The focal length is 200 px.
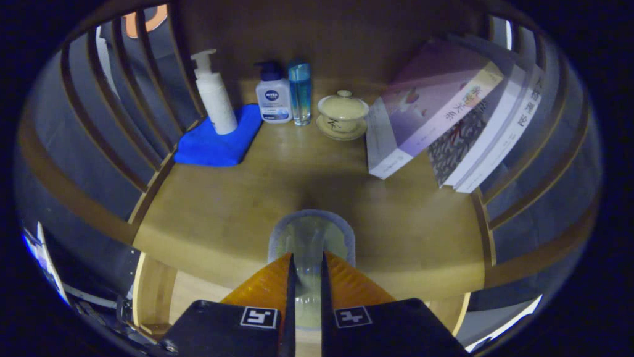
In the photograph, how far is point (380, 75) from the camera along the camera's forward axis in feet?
0.895

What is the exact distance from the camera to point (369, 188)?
0.263m

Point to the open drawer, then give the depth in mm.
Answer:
(166,290), 224 mm

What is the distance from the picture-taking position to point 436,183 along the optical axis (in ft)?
0.874

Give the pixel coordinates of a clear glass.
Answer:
(311,241)

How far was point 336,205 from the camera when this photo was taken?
248mm

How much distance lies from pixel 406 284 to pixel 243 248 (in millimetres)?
197

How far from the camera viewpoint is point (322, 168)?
28.5cm

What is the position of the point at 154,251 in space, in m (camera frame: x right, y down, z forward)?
(-0.230, 0.122, 0.190)

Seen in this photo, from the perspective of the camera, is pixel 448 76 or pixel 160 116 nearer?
pixel 448 76

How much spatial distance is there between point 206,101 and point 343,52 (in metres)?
0.240

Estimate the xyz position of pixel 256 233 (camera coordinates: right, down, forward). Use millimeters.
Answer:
(-72, 76, 222)

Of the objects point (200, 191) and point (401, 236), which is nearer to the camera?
point (401, 236)

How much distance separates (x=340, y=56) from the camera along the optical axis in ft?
0.833

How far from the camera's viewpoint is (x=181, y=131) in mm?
300

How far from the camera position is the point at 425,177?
0.898ft

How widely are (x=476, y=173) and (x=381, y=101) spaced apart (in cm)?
20.4

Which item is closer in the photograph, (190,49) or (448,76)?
(448,76)

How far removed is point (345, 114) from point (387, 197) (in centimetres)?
14.9
